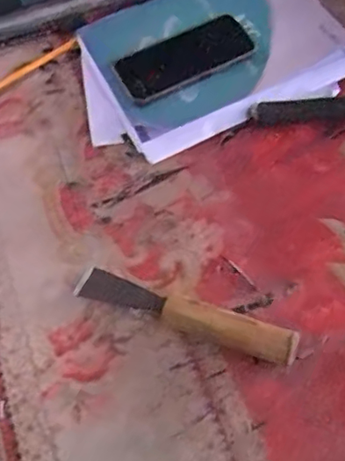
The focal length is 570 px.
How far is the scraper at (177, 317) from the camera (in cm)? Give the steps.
Opposite edges: (78, 280), (296, 352)
Physical span ≈ 20.9 cm
Span in the image = √((296 − 78)² + (352 − 280)²) = 230 px
Distance from the camera = focal length × physical span / span in the image = 570 × 20.9 / 230 = 51.8 cm
